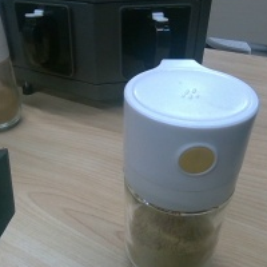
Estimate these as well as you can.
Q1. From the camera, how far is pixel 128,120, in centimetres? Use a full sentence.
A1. In camera coordinates, pixel 128,120 has a depth of 13.5 cm.

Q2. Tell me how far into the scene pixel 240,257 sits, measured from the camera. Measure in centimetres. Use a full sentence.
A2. The depth of pixel 240,257 is 21.8 cm.

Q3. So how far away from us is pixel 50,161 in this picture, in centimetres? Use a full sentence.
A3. Relative to the camera, pixel 50,161 sits at a depth of 30.6 cm.

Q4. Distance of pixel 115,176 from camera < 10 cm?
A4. no

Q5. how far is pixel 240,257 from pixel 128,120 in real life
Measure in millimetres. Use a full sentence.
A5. In the real scene, pixel 128,120 and pixel 240,257 are separated by 153 mm, point to point.

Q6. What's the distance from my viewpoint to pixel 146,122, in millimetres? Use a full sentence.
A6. Measured from the camera, pixel 146,122 is 125 mm away.

